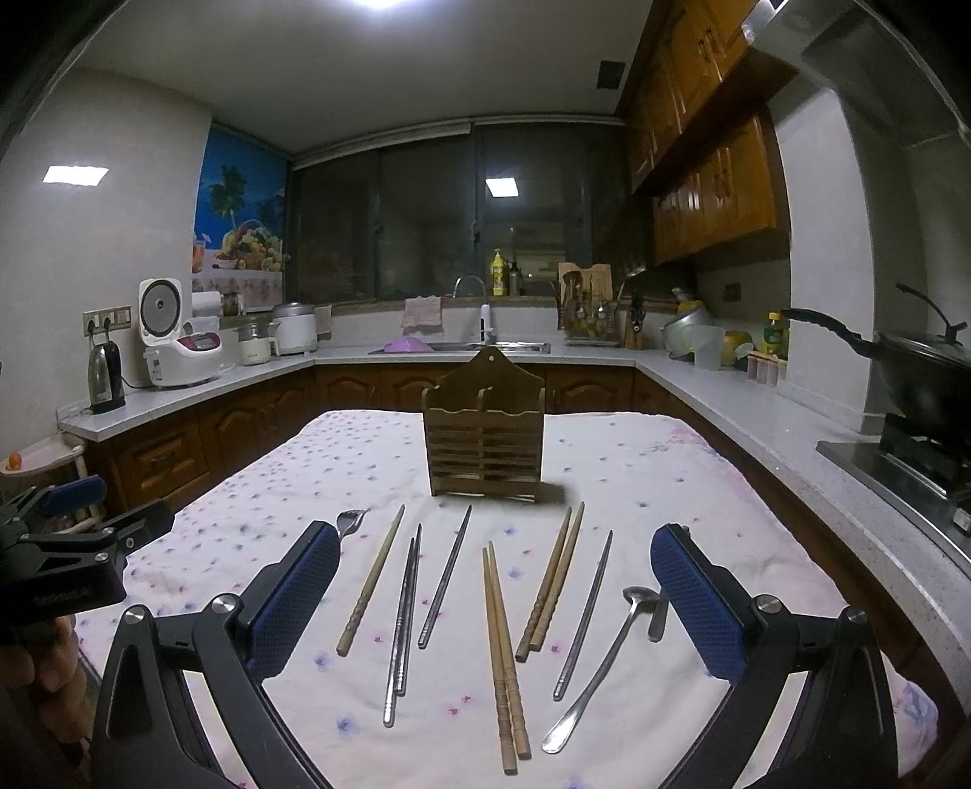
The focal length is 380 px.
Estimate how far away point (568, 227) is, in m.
1.928
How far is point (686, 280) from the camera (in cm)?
186.0
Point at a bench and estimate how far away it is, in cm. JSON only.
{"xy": [607, 437], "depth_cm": 66.6}
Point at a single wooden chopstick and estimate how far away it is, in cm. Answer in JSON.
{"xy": [371, 583], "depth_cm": 30.5}
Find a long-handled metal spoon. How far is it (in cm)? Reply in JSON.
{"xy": [565, 726], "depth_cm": 16.7}
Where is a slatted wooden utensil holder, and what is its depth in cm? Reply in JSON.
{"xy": [484, 425], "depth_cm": 44.2}
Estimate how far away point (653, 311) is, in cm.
180.5
